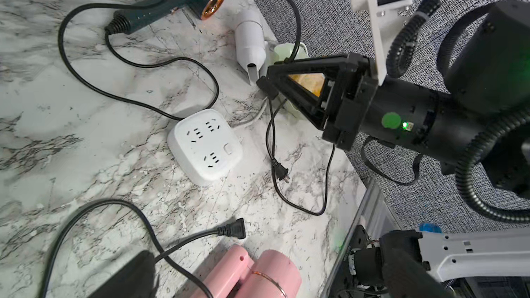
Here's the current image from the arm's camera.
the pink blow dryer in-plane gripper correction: 0.4 centimeters to the right; 20.2 centimeters down.
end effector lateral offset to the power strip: 9.1 centimeters to the left.
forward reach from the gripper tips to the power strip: 23.6 centimeters.
